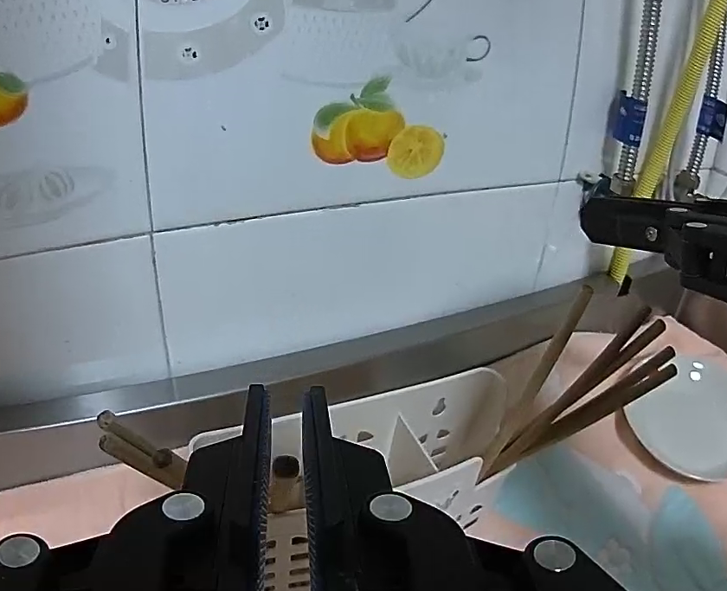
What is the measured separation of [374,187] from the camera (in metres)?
0.347

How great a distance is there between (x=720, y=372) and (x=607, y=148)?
1.002 ft

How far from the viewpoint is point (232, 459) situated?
3.60 inches

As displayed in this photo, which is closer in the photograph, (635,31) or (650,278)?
(635,31)

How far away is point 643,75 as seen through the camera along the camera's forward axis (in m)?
0.371

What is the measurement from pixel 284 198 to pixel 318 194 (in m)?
0.023

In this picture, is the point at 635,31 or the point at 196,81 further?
the point at 635,31

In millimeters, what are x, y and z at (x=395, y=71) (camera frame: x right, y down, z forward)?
(23, -138, 311)

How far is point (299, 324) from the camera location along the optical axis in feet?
1.230

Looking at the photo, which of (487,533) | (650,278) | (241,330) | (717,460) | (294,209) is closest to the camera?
(294,209)

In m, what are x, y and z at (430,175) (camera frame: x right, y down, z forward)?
(0.048, -0.083, 0.363)

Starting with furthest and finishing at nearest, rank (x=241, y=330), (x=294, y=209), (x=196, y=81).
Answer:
(x=241, y=330)
(x=294, y=209)
(x=196, y=81)

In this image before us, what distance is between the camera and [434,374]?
435 mm

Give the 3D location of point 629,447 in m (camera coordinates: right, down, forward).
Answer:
(0.270, 0.152, 0.473)

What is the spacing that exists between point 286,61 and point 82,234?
0.497 ft

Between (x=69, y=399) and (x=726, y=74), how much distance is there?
0.741m

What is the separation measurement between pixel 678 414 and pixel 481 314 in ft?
0.900

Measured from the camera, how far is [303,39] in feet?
0.898

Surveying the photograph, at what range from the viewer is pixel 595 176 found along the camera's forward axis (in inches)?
17.59

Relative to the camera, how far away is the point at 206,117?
27.1 cm

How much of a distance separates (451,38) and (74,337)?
0.309 metres

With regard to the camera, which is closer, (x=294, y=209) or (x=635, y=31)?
(x=294, y=209)

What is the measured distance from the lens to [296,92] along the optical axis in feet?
0.945
